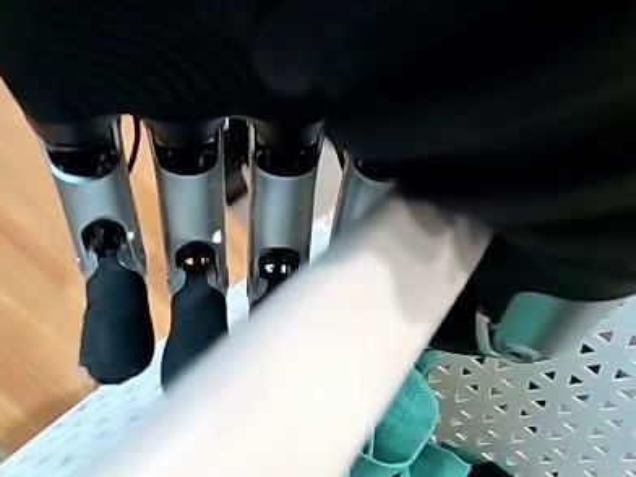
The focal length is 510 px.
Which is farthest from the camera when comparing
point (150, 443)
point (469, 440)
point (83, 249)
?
point (469, 440)

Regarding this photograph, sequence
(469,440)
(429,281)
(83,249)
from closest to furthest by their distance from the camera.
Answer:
(429,281)
(83,249)
(469,440)

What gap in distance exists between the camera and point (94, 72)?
69 millimetres

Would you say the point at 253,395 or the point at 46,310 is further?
the point at 46,310

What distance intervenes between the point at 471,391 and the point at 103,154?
22.8cm

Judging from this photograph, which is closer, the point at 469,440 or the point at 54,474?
the point at 54,474

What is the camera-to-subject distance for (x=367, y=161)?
79 mm

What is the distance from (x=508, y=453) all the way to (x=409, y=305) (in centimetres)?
24.1

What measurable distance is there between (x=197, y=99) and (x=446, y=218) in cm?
4.0

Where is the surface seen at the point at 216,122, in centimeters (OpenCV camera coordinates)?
(-1.9, -2.2, 10.0)

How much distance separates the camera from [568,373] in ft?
0.803

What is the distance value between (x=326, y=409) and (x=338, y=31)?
0.135ft

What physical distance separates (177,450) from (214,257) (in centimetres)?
8.7

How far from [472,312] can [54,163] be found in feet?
0.288

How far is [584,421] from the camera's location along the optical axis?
24.9cm

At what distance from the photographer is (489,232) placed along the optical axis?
0.272 feet

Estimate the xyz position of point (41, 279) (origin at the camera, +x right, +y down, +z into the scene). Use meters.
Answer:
(-0.184, 0.026, 0.321)

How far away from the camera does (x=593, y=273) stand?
0.259ft

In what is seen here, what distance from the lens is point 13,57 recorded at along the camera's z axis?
2.62 inches

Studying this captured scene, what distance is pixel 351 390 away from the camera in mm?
62

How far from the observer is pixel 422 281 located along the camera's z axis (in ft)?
0.248

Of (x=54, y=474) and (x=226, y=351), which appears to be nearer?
(x=226, y=351)

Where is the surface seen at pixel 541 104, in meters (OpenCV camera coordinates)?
(0.021, -0.012, 0.055)
